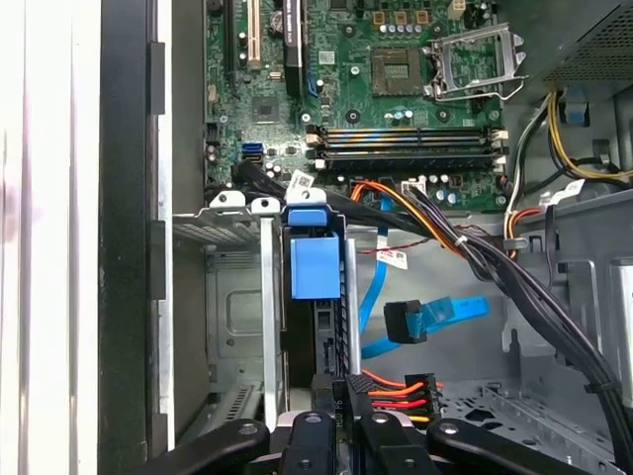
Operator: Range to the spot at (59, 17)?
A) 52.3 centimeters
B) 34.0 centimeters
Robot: B) 34.0 centimeters
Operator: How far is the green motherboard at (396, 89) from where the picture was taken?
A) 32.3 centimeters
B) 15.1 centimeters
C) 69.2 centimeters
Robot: A) 32.3 centimeters
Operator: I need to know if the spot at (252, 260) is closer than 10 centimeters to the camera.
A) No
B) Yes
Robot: A) No
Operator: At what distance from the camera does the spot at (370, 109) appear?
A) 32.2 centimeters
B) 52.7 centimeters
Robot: A) 32.2 centimeters
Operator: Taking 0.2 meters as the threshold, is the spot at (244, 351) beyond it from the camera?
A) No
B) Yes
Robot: B) Yes
